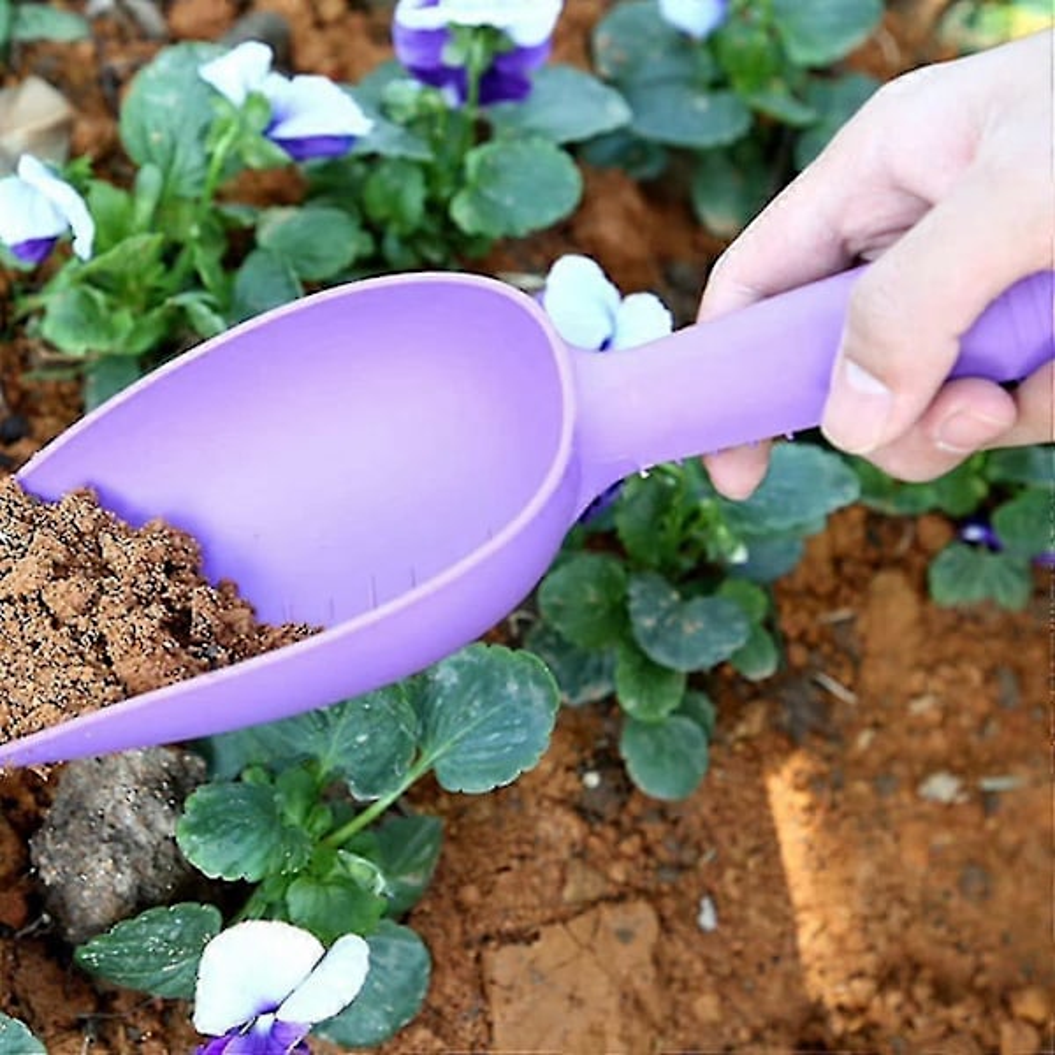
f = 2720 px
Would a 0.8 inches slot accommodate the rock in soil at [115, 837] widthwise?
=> nope
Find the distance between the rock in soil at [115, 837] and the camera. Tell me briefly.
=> Roughly 24.1 inches from the viewpoint.
